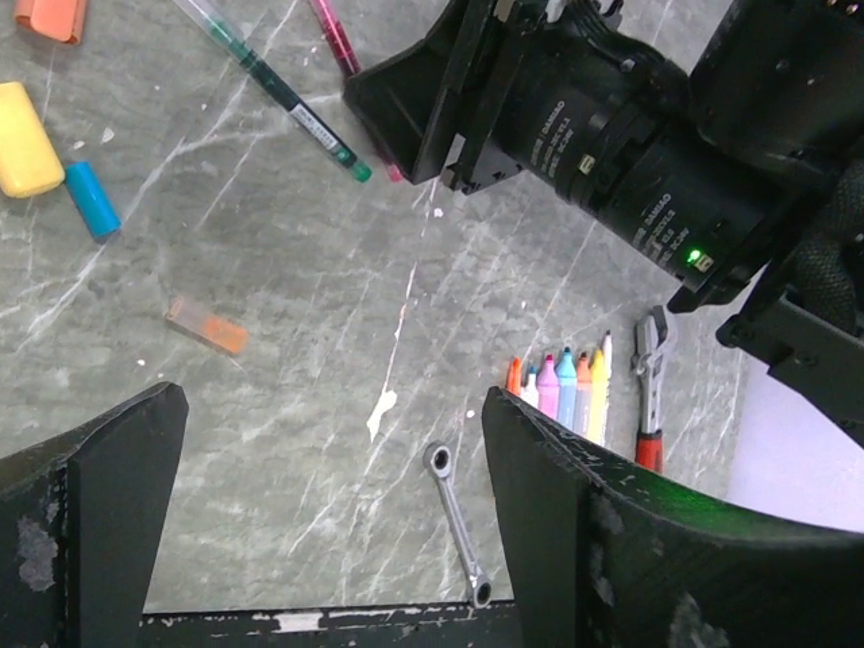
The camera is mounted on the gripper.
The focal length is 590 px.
Query: If the gripper needs to reach the cap at (83,182), does it go left or right from the camera's viewpoint?
Result: left
Query: If the camera were level and pointing due north, would the cap at (83,182) be toward the west or east?
Result: west
